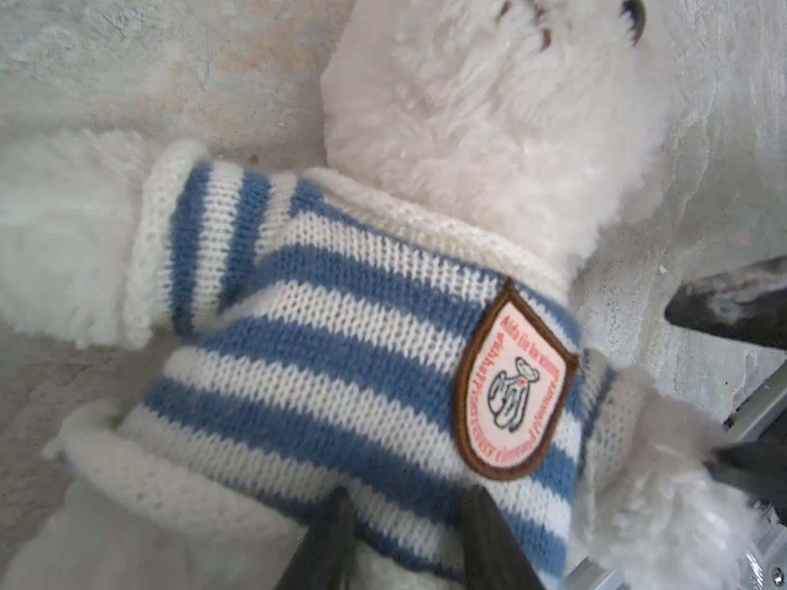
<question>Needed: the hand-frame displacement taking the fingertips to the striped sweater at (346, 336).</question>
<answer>left by 12 mm, up by 34 mm, forward by 14 mm</answer>
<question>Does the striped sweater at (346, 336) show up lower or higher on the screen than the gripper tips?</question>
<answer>higher</answer>
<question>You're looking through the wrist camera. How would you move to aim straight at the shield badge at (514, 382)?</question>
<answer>right by 25 mm, up by 22 mm</answer>
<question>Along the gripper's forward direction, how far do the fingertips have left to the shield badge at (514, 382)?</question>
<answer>14 mm</answer>
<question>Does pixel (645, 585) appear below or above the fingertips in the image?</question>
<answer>below</answer>
